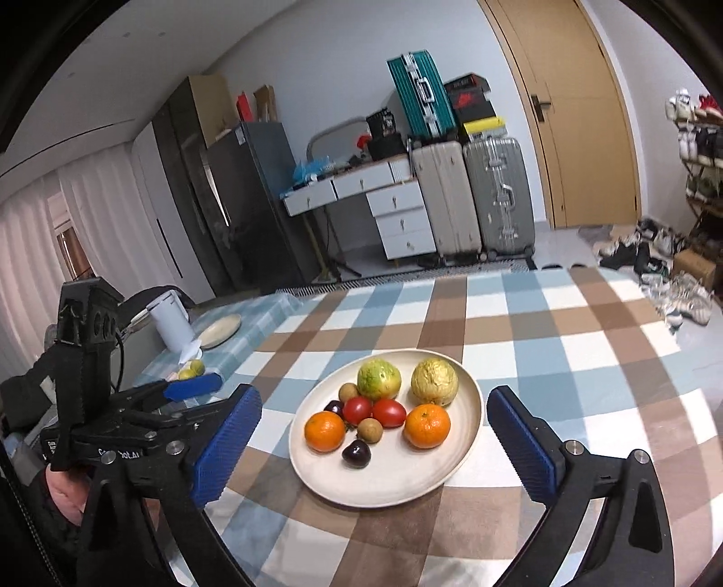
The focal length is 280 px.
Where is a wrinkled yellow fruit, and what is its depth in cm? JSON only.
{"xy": [435, 382], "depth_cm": 25.7}
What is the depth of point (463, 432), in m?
0.236
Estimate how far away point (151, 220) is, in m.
2.609
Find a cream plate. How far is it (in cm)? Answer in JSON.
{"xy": [400, 473], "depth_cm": 22.1}
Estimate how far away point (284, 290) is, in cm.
239.1
